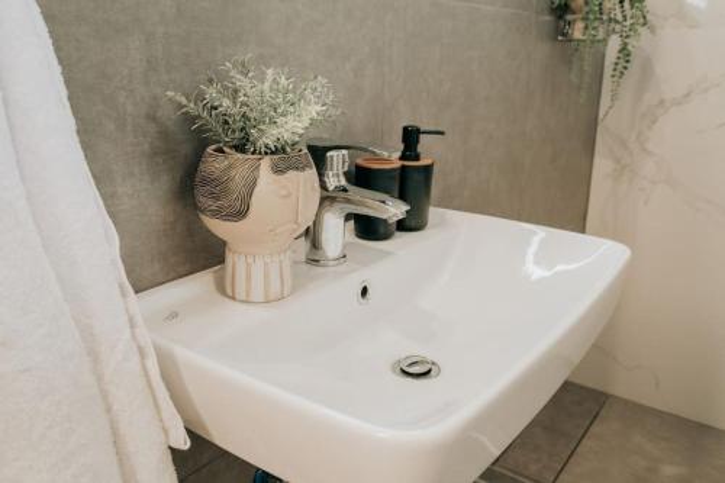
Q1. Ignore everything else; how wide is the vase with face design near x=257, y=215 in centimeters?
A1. 14 cm

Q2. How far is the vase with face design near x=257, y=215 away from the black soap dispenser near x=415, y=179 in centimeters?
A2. I'd say 40 cm.

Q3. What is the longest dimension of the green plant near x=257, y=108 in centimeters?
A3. Looks like 22 cm.

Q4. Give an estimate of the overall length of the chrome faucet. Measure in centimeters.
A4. It comes to about 17 cm.

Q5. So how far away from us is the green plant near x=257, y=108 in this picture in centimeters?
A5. The green plant near x=257, y=108 sits about 125 cm away.

